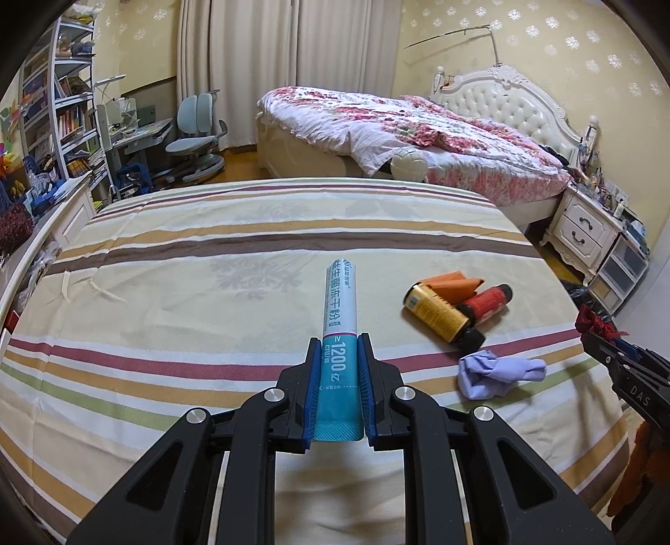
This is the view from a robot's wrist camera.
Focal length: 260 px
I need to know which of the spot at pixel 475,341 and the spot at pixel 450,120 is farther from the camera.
The spot at pixel 450,120 is further away.

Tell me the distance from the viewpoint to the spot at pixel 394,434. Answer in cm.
I'd say 6.2 cm.

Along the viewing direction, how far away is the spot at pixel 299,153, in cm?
Looks like 117.1 cm.

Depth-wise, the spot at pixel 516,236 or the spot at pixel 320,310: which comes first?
The spot at pixel 320,310, by the look of it.

